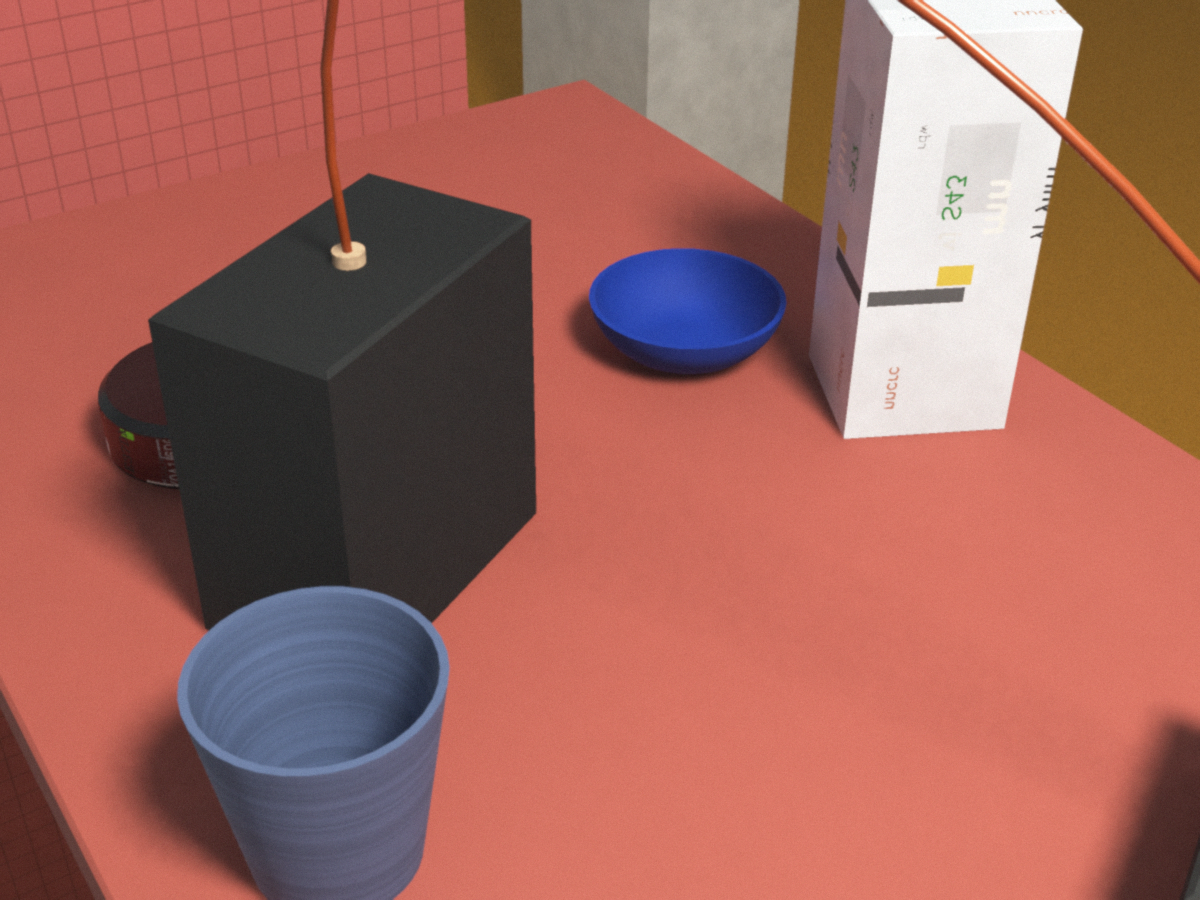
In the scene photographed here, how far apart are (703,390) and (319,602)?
0.296 metres

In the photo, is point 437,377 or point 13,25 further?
point 13,25

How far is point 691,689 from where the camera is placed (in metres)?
0.606

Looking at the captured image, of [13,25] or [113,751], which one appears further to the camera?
[13,25]

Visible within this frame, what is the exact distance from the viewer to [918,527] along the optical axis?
687 mm

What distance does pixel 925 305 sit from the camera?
70.1cm

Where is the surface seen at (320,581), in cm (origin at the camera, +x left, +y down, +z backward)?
(10.1, 4.8, -57.3)

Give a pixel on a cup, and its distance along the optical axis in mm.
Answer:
(320, 712), 546 mm

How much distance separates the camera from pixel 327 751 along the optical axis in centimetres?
55.3

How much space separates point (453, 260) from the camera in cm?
57.5

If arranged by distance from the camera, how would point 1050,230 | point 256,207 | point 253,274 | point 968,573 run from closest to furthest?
point 253,274 < point 968,573 < point 256,207 < point 1050,230

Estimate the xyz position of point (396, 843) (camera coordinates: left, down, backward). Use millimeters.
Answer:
(65, 125, -504)

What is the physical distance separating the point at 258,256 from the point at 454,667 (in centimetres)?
17.4

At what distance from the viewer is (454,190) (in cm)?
94.2

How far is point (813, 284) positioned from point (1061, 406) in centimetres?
15.7

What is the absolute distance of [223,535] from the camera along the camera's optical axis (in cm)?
58.8

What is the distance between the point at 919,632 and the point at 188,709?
11.64 inches

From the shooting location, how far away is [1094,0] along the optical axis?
3703mm
